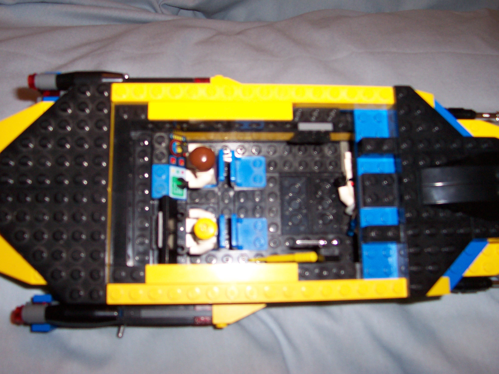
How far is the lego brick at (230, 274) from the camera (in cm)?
22.8
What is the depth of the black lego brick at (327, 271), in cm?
23.9
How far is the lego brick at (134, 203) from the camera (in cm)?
24.4
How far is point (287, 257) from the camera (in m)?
0.260
